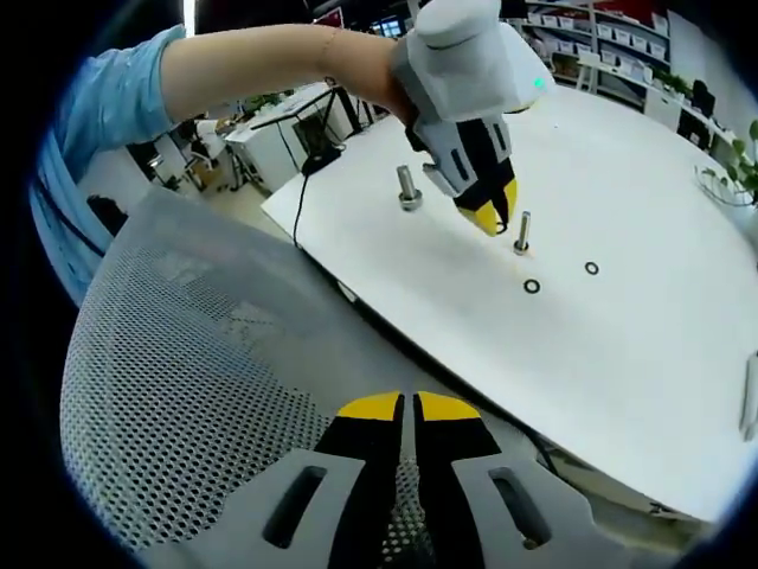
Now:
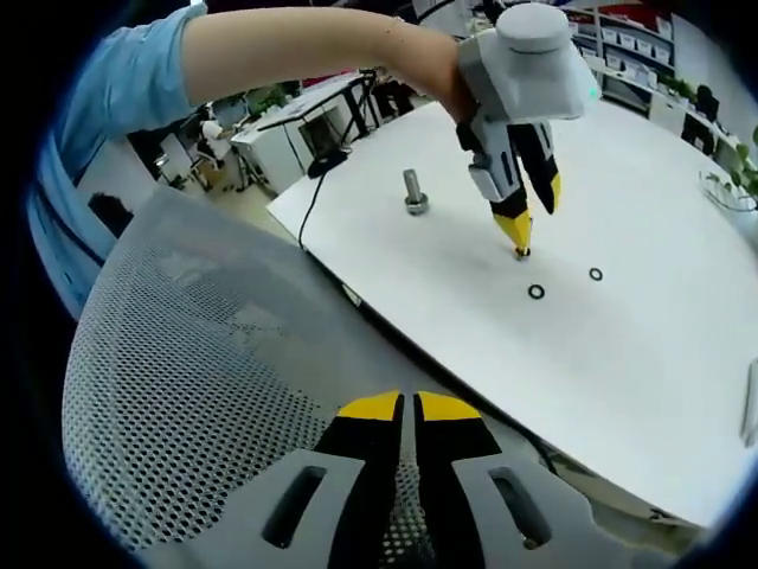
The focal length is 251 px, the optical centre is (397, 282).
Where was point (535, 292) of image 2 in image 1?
[531, 286]
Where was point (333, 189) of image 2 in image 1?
[325, 186]
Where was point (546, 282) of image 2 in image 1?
[542, 277]
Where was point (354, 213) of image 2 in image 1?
[348, 211]
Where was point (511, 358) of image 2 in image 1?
[506, 354]
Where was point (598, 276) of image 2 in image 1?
[594, 270]
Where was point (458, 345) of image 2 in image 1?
[453, 341]
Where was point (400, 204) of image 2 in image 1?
[394, 200]
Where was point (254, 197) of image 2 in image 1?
[248, 196]
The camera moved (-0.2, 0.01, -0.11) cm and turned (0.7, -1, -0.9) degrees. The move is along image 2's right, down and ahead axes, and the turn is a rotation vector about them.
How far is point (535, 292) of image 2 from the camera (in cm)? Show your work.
In image 1: (531, 286)
Lens distortion: too large to triangulate
Depth ≈ 24.9 cm
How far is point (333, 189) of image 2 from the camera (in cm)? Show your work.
In image 1: (325, 186)
Lens distortion: too large to triangulate
Depth ≈ 50.1 cm
